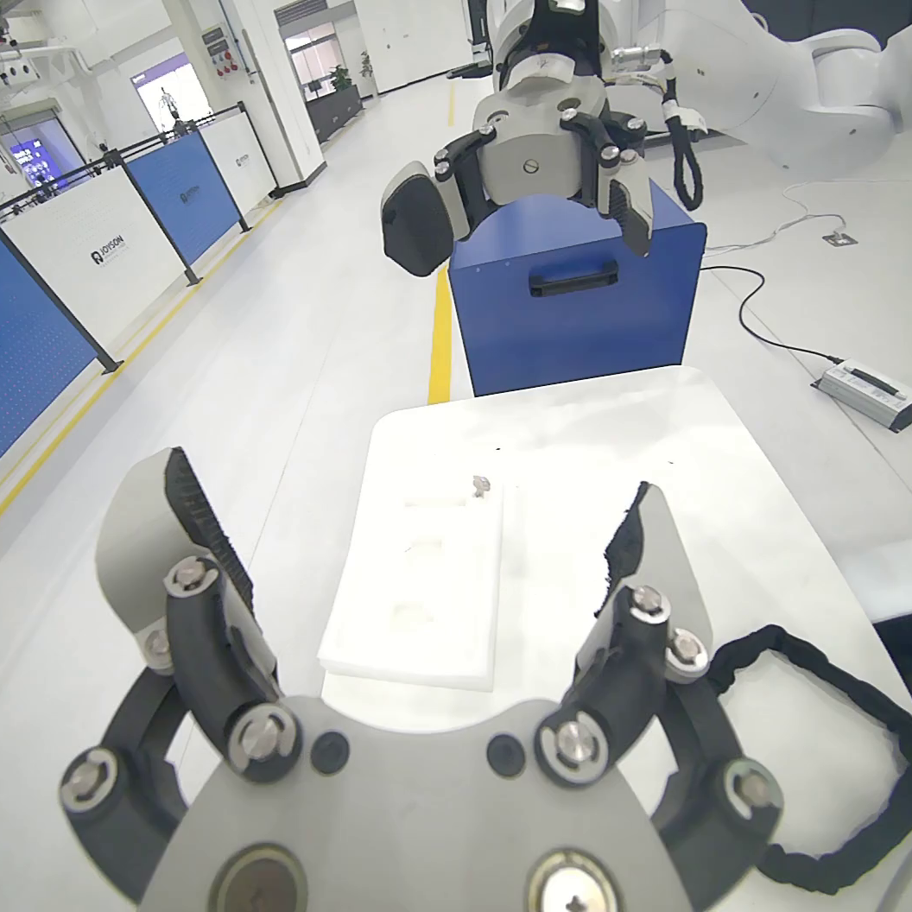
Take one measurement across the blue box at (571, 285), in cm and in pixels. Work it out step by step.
Real size ≈ 40.4 cm
Endpoints: (454, 304), (699, 265)
Size in the image = sqrt((699 - 454)^2 + (304 - 265)^2) = 248 px
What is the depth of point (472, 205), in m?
0.249
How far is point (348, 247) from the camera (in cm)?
342.8
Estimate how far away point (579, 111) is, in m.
0.203
